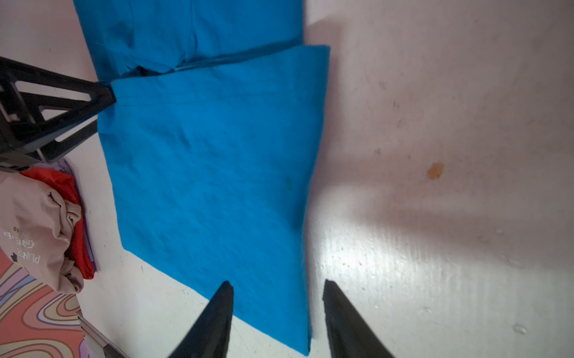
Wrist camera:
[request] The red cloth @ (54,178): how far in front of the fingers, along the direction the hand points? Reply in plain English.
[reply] The approach-axis offset between the TCP and the red cloth @ (54,178) is 24.5 cm.
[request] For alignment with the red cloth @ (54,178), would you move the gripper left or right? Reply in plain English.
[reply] To center on the red cloth @ (54,178), the arm must translate left.
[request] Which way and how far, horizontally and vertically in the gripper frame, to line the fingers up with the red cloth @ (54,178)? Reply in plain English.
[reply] In gripper coordinates, pointing the fingers straight at the red cloth @ (54,178) calls for a shift of 37.1 cm left and 6.5 cm down.
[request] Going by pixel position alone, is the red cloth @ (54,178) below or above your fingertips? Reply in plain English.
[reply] The red cloth @ (54,178) appears above the fingertips in the picture.
